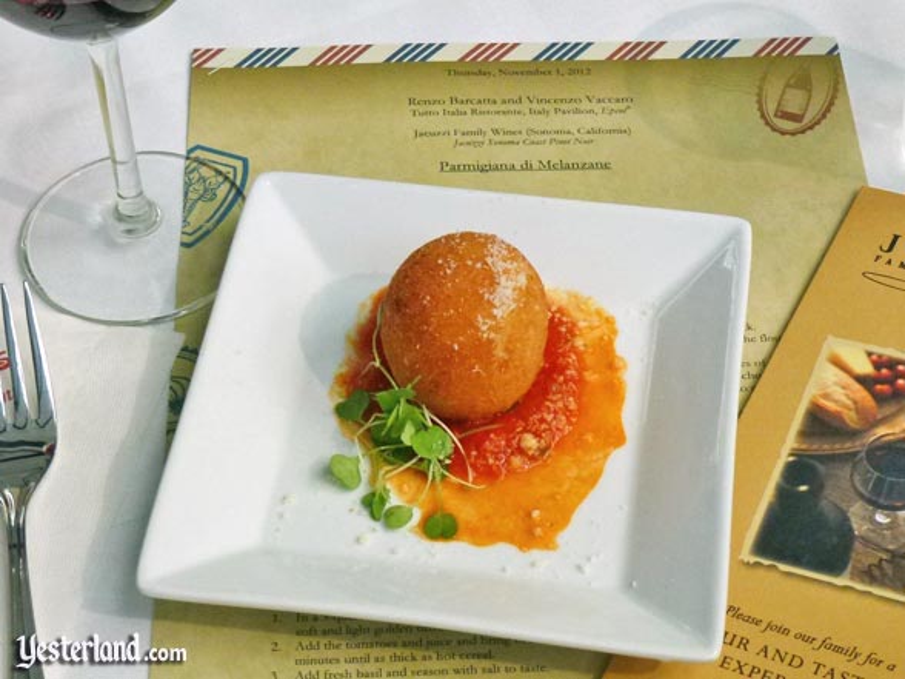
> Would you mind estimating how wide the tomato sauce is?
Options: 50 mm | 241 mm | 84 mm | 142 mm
84 mm
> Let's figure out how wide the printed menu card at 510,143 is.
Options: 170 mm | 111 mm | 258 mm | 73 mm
258 mm
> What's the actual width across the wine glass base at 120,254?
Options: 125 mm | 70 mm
70 mm
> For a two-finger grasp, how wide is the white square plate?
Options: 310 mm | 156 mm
156 mm
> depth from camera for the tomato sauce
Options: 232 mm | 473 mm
473 mm
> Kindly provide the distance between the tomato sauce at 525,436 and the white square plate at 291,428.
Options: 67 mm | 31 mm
67 mm
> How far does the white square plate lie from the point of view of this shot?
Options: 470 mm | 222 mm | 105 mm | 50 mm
470 mm
